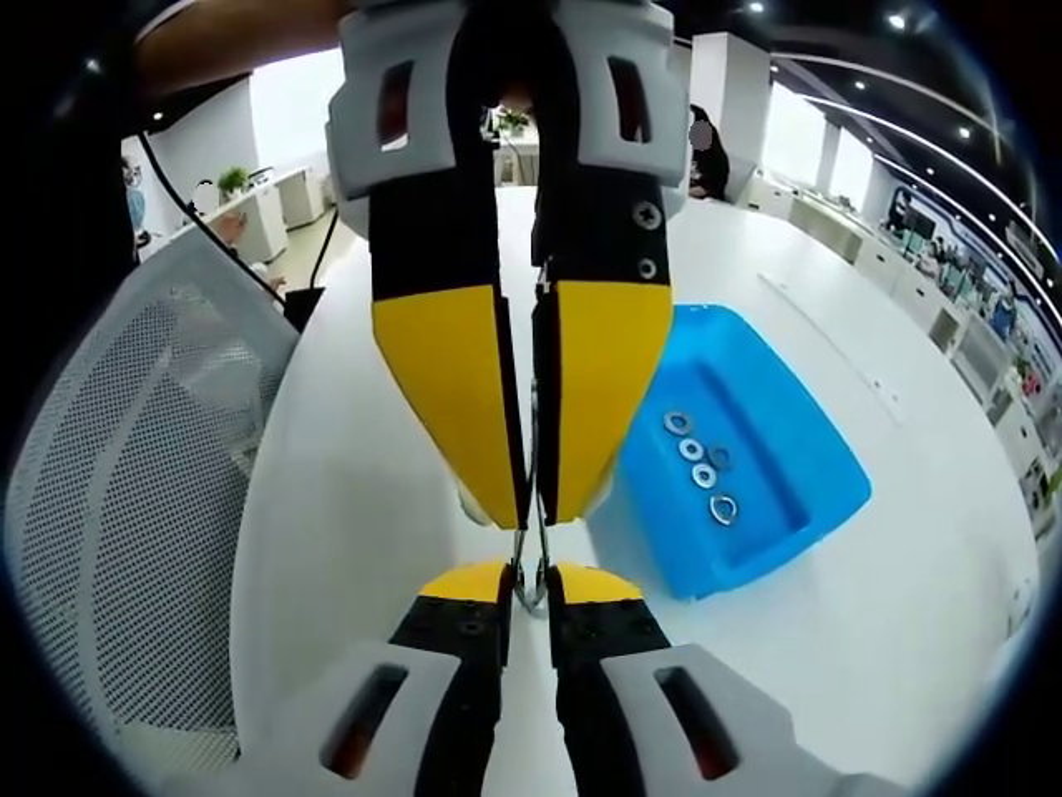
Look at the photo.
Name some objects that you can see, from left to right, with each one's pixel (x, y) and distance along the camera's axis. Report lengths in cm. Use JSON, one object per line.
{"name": "green potted plant", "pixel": [511, 122], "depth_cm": 225.2}
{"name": "metal washer", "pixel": [679, 424], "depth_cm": 21.0}
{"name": "metal washer", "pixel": [692, 450], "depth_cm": 19.6}
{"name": "metal washer", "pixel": [704, 475], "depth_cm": 18.3}
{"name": "metal washer", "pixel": [719, 455], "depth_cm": 19.3}
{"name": "blue plastic tray", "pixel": [792, 480], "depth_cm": 17.2}

